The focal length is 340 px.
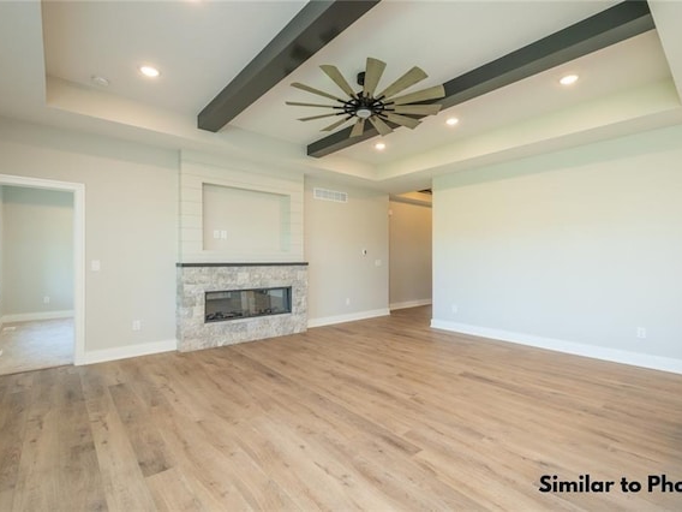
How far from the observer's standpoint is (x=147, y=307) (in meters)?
4.58

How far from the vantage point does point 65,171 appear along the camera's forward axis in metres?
4.06

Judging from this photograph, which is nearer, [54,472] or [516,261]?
[54,472]

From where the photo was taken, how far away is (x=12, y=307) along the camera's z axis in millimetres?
6614

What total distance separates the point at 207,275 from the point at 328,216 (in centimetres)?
255

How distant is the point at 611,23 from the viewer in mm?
2350

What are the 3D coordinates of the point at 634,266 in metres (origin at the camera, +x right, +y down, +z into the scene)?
(3.49, 0.12, 4.02)

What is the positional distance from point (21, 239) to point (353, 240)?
6.36m

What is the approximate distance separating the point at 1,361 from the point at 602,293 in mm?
7372

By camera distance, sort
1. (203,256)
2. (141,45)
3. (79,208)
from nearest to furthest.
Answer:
(141,45) < (79,208) < (203,256)

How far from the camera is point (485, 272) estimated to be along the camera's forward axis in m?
5.51

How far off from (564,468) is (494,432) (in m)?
0.49

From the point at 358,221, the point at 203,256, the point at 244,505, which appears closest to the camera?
the point at 244,505

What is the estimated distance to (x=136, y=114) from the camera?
393 centimetres

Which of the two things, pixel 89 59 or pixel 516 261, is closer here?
pixel 89 59

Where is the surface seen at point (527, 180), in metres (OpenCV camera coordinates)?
(2.73, -1.09, 4.97)

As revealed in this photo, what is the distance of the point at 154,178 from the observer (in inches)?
183

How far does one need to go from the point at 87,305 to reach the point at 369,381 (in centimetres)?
346

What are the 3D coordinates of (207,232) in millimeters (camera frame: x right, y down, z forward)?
(-2009, -349, 5212)

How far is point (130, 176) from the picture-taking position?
14.7ft

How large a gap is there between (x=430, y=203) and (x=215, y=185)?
585 cm

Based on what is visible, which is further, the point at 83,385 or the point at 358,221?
the point at 358,221

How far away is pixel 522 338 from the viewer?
5.01 m
